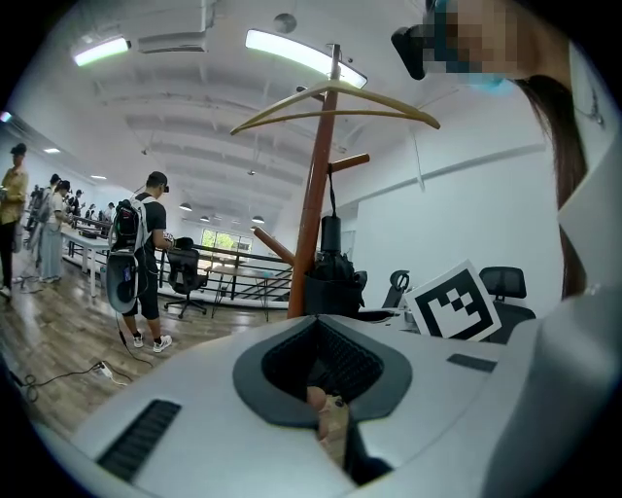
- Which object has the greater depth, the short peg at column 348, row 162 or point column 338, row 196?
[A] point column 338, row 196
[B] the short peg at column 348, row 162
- A
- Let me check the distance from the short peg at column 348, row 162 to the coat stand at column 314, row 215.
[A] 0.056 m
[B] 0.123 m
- B
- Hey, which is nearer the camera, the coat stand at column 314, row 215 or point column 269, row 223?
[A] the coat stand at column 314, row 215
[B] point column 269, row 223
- A
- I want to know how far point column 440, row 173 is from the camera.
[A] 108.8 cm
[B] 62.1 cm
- A
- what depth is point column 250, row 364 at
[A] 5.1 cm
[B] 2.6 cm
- A
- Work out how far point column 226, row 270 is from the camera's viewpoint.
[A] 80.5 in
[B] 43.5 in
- A
